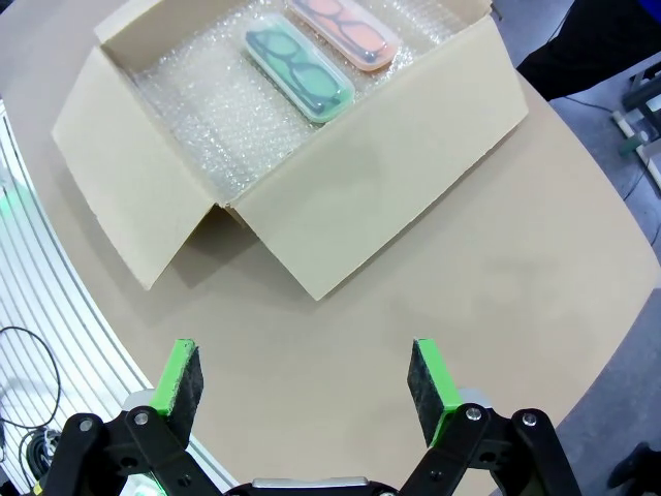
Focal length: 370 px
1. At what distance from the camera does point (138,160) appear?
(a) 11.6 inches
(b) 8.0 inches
a
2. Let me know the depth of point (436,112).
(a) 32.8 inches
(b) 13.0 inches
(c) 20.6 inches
b
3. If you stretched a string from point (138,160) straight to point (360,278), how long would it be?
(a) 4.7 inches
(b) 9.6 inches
b
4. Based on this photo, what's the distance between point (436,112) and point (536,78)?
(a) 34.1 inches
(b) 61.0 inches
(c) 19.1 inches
a
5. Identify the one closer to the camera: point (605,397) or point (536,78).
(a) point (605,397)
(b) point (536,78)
b
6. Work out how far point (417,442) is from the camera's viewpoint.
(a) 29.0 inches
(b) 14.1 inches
b
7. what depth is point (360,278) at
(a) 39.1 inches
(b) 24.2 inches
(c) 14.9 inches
c
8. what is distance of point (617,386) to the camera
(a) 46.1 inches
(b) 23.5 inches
a
